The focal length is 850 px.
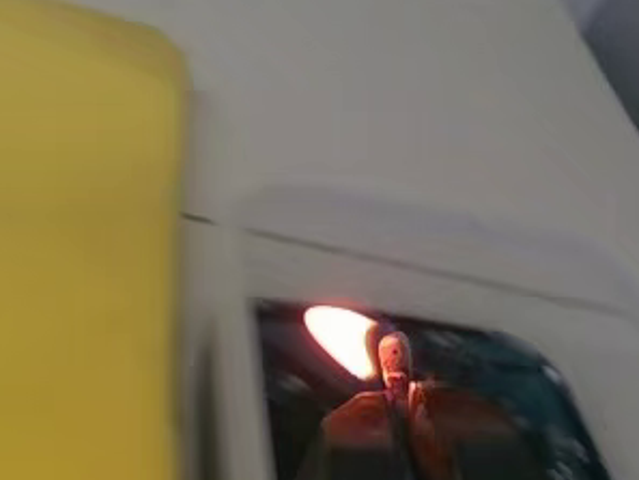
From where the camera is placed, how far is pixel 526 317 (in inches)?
11.97

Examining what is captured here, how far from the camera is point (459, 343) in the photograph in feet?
0.963

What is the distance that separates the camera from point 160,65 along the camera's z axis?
1.196 feet

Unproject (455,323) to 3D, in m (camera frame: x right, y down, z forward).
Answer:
(0.049, 0.031, 0.301)

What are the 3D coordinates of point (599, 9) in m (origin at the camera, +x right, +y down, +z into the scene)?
(0.232, -0.189, 0.708)

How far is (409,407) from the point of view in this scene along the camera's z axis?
0.286ft

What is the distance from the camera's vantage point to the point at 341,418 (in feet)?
0.274

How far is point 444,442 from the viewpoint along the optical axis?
0.248 ft

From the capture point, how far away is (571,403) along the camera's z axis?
0.293 meters

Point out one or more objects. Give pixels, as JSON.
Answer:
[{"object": "match", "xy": [392, 354]}]

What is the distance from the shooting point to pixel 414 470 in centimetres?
7.5
